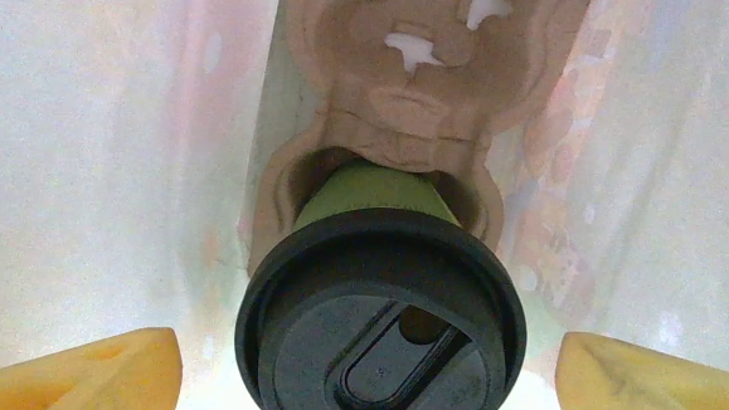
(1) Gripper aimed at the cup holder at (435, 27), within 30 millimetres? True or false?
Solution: false
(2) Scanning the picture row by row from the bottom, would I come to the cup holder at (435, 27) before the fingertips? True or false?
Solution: false
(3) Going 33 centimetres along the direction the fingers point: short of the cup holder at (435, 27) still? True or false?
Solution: false
